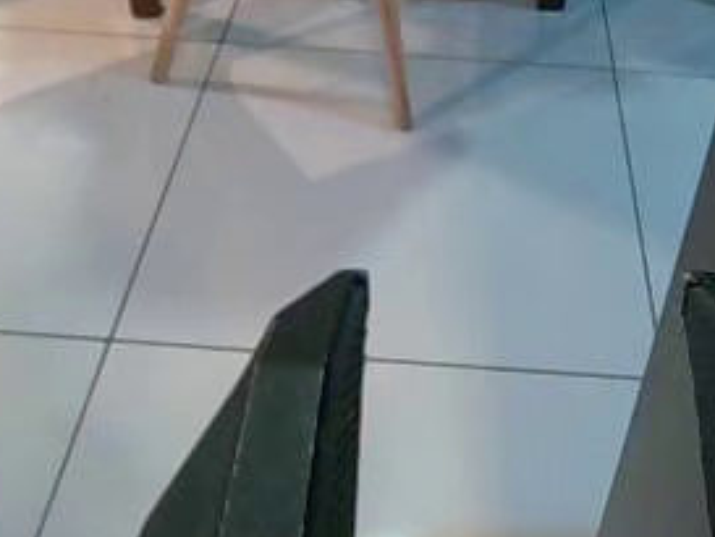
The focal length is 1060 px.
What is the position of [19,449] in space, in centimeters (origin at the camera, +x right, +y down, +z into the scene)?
(-29.7, 15.8, 97.7)

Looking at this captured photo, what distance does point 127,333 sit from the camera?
3.498 feet

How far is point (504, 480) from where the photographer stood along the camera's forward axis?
0.952 m

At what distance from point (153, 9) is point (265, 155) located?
344mm

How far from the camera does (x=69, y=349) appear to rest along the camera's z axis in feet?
3.447

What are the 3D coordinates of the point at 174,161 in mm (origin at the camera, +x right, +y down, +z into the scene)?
(-211, -126, 1245)

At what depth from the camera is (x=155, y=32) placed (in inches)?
56.33

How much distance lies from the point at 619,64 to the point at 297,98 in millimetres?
439

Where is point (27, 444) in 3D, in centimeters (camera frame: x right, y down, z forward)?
(-29.2, 15.4, 98.1)

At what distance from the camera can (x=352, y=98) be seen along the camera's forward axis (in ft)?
4.390

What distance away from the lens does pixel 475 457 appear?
3.179 ft

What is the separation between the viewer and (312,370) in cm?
8.8

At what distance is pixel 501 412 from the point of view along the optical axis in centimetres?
100.0

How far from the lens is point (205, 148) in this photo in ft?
4.136
